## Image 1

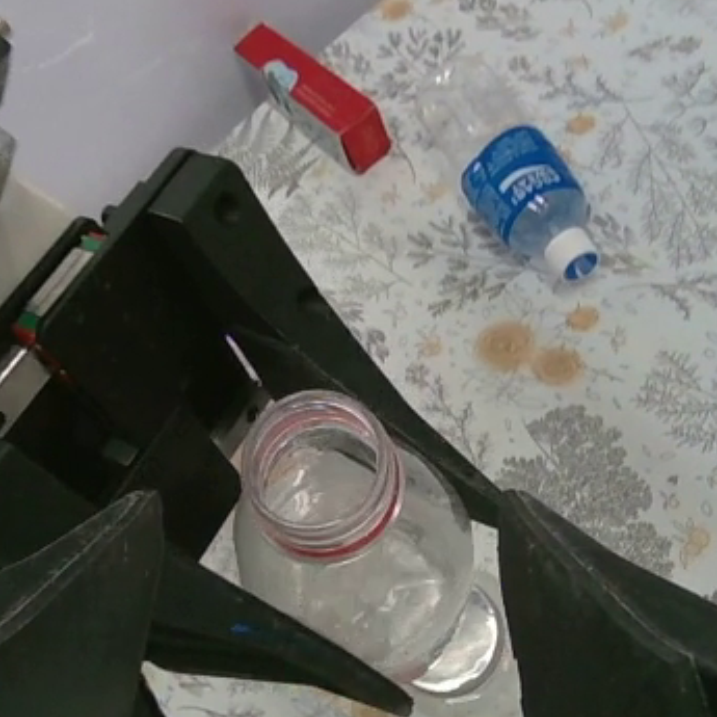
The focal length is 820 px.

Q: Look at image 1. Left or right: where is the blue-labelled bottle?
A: Right
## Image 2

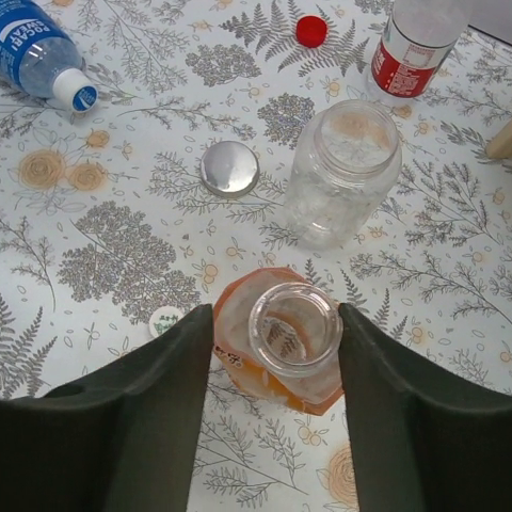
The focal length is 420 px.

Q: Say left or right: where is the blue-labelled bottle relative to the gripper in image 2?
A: Left
